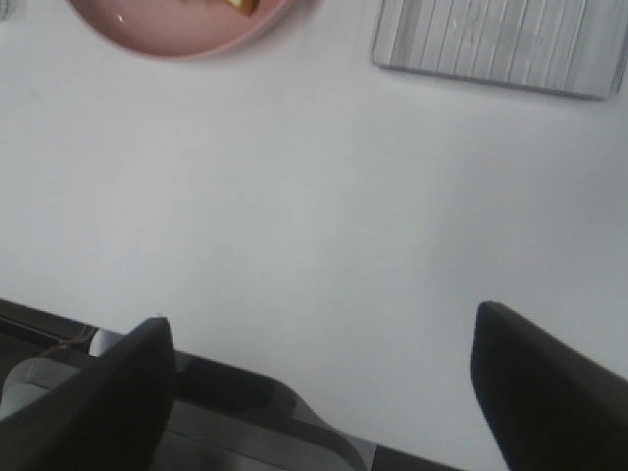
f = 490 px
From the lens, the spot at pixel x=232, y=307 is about 14.1 in away.
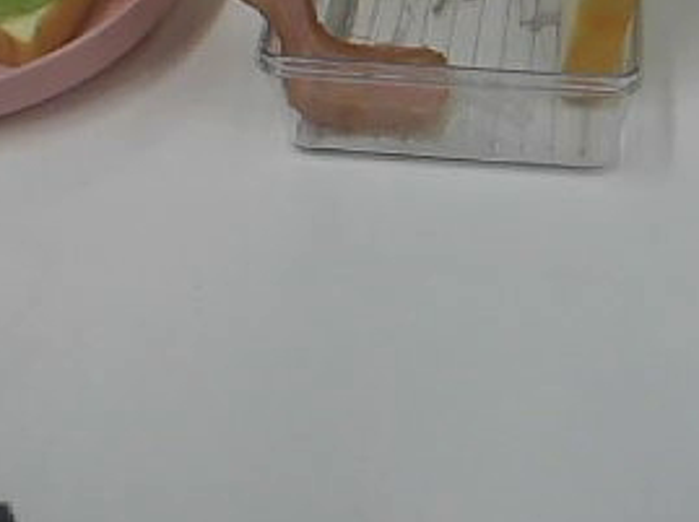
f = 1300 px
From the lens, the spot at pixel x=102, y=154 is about 19.3 in away.
